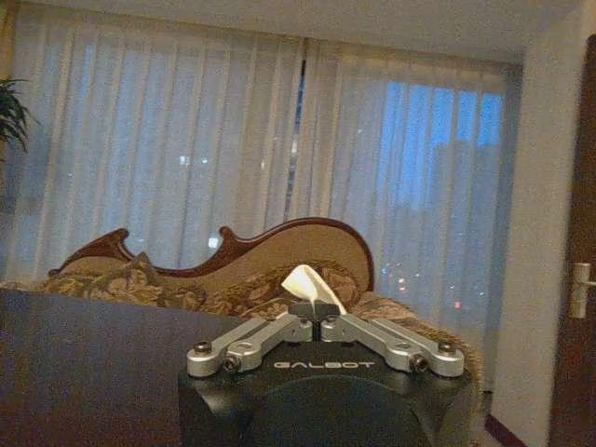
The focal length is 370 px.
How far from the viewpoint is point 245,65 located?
8.631 feet

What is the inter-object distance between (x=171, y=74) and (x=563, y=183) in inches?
99.14

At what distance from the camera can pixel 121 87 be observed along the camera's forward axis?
8.595ft

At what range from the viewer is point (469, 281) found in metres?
2.589

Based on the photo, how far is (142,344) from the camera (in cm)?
50.8

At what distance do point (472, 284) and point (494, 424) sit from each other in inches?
35.70

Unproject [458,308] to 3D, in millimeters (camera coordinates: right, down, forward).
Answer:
(1169, 589, 2575)

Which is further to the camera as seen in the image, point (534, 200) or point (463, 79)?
point (463, 79)

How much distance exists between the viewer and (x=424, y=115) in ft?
8.802

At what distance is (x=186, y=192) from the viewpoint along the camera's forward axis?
2.650 meters

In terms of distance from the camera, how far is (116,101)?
2.620m

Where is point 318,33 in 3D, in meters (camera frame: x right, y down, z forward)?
(0.163, -1.262, 2.368)

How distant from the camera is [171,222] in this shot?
104.16 inches

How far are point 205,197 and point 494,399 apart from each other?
2.242 metres

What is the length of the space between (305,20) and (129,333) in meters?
2.244

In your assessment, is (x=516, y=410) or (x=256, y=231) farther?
(x=256, y=231)

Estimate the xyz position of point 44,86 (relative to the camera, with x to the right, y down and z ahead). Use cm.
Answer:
(-179.8, -100.7, 259.5)

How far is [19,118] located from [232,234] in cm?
145.6

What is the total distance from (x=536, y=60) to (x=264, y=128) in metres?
1.708

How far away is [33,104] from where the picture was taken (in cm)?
258.4

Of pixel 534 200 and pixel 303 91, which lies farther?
pixel 303 91
